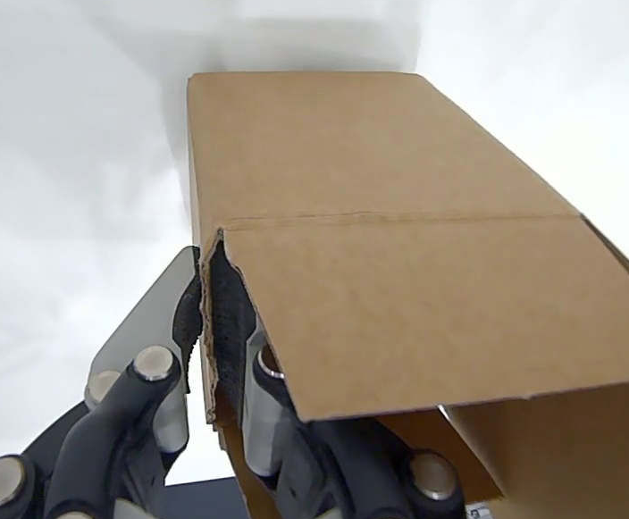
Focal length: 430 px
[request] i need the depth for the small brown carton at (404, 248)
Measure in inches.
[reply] approximately 3.3 in
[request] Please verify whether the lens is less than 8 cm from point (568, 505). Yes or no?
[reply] no
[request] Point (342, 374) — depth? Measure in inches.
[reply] approximately 2.5 in
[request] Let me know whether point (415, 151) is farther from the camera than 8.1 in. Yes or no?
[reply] no
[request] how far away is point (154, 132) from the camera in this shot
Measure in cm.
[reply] approximately 15.1 cm
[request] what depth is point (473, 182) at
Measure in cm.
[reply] approximately 10.3 cm
